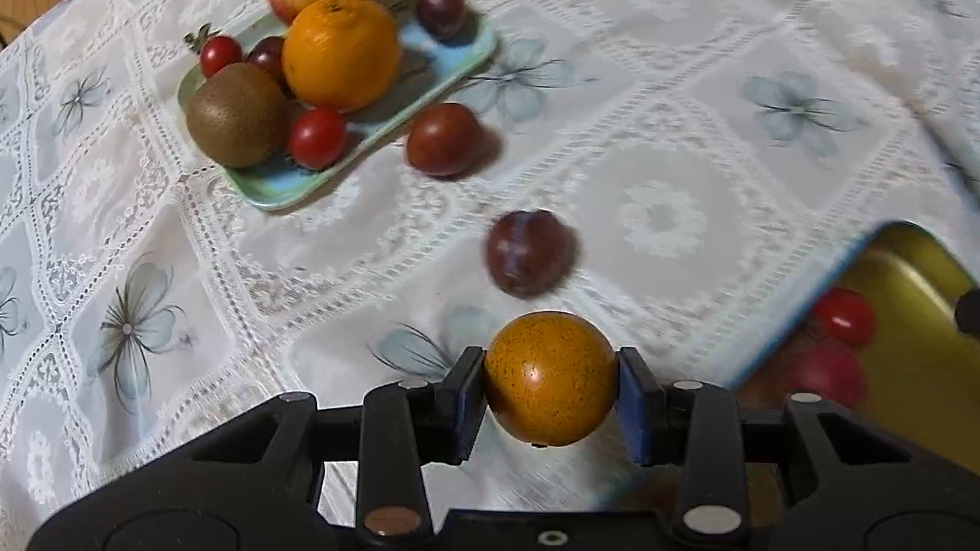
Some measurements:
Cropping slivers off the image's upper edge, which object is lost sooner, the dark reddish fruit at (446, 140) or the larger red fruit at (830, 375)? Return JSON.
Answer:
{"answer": "the dark reddish fruit"}
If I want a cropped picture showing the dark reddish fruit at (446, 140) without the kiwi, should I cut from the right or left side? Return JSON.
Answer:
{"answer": "left"}
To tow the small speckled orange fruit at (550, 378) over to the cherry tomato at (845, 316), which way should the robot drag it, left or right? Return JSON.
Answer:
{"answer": "right"}
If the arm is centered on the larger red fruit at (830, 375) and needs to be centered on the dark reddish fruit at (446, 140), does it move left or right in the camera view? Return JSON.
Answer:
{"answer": "left"}
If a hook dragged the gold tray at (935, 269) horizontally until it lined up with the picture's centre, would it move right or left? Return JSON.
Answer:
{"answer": "left"}
